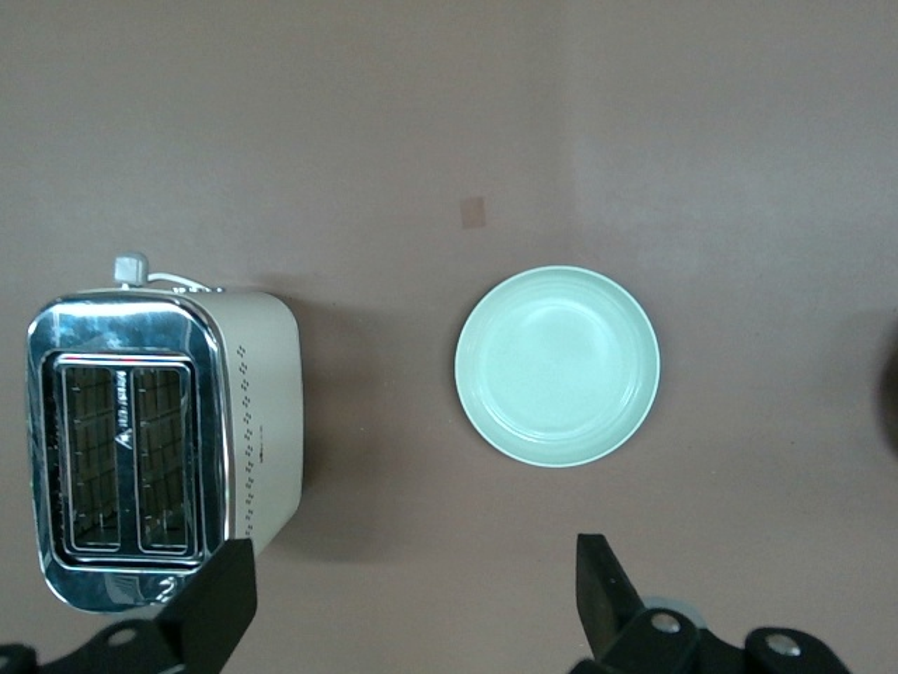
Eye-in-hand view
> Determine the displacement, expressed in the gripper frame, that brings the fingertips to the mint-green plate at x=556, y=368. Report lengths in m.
0.113 m to the right / 0.003 m up / 0.385 m forward
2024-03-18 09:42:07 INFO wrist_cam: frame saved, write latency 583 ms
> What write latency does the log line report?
The log line reports a write latency of 583 ms.
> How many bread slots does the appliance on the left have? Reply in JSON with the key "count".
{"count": 2}
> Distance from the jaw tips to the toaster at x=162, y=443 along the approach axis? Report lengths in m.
roughly 0.244 m
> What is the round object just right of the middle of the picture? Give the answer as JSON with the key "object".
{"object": "plate"}
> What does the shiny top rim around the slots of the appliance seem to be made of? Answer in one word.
Metal
